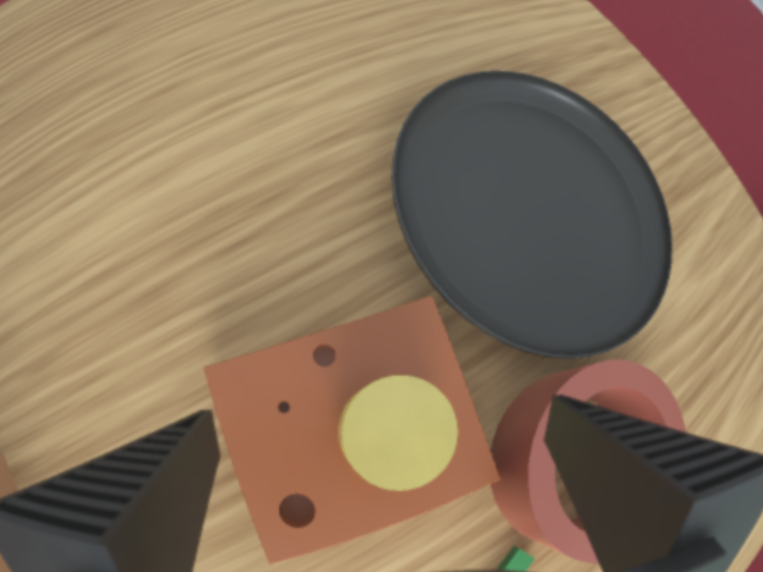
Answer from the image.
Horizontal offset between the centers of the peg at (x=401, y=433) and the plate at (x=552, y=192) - 7 inches
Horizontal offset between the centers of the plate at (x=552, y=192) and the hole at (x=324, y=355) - 7 inches
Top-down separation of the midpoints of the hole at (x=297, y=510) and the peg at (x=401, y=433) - 2 inches
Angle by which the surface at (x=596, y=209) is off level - 0 deg
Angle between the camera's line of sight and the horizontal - 71 deg
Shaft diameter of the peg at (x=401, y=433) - 2 inches
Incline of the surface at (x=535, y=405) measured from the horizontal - 90 deg
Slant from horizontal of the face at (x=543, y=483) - 0 deg
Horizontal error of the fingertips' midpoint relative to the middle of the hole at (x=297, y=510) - 2 inches
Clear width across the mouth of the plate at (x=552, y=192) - 8 inches
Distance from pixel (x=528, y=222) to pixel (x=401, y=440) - 6 inches
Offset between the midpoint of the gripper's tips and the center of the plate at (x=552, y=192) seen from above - 7 inches
